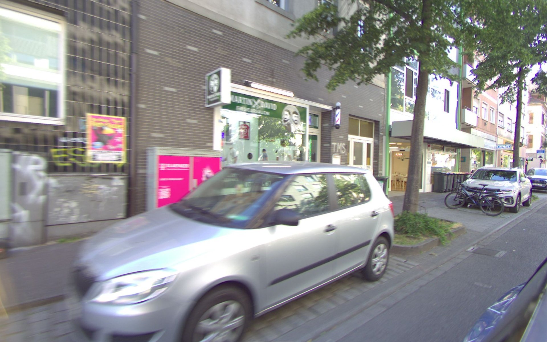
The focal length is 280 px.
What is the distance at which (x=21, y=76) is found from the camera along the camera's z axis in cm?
464

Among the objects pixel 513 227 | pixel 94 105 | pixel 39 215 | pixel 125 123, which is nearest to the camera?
pixel 39 215

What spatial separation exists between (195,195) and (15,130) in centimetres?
355

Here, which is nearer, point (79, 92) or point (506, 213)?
point (79, 92)

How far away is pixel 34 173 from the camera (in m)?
4.24

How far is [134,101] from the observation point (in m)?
5.40

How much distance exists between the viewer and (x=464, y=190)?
9.77 meters

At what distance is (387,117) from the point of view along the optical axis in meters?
12.0

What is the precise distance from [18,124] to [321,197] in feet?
15.8

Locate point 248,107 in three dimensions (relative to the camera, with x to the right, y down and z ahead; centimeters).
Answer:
(-55, -151, 731)

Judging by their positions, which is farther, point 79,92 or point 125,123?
point 125,123

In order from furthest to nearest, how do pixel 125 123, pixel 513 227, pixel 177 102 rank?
pixel 513 227, pixel 177 102, pixel 125 123

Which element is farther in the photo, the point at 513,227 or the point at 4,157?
the point at 513,227

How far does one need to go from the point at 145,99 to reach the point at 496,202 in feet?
35.0

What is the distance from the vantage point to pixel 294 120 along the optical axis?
8.37 m

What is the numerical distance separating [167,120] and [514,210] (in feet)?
38.3

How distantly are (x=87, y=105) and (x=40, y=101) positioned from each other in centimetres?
71

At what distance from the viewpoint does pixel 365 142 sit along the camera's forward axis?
11520mm

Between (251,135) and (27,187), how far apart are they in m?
9.90

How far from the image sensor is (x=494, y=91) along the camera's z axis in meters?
23.9

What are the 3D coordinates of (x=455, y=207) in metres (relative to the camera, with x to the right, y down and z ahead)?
(6.43, 1.33, 9.78)

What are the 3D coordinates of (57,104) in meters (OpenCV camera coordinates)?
(-3.72, -1.06, 4.94)

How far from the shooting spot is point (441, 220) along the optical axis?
7.31m
